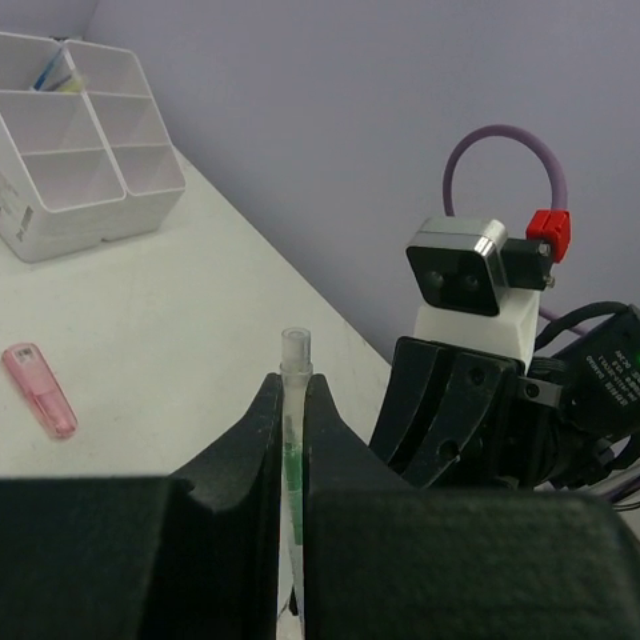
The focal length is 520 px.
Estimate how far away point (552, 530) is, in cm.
3.2
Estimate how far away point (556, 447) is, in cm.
28.1
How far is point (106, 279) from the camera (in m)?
0.529
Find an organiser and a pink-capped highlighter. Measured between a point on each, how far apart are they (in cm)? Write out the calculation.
Organiser: pixel (68, 172), depth ≈ 48.9 cm
Pink-capped highlighter: pixel (24, 360), depth ≈ 40.8 cm
Offset across the image ≈ 17.2 cm
Depth offset = 48.9 - 40.8 = 8.1 cm
Straight-line distance = sqrt(offset across the image^2 + depth offset^2) = sqrt(17.2^2 + 8.1^2) = 19.0 cm
